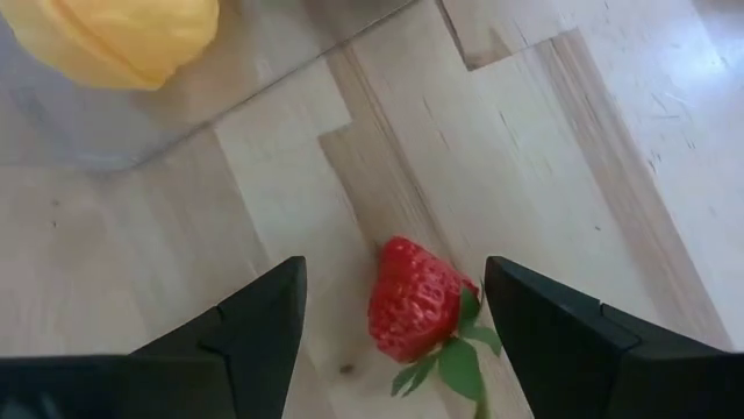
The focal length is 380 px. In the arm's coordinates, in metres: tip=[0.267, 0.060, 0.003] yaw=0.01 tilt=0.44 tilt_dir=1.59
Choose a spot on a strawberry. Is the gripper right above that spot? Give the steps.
Strawberry: pixel (415, 302)
Spot straight below the gripper: (407, 273)
Error right in the image ~ 0.001 m
Error up in the image ~ -0.007 m
Image right, in the arm's axes = (cos(yaw), sin(yaw)) = (cos(0.01), sin(0.01)) = (1.000, 0.010)
Image up, in the arm's axes = (-sin(yaw), cos(yaw)) = (-0.010, 1.000)
Move = error right * image right + error up * image up = 0.001 * (1.000, 0.010) + (-0.007) * (-0.010, 1.000) = (0.001, -0.007) m
New position = tip + move = (0.267, 0.060) + (0.001, -0.007) = (0.268, 0.053) m
Length of the move = sqrt(0.001**2 + (-0.007)**2) = 0.007 m
Lined up (within 0.02 m)? 0.007 < 0.02, so yes
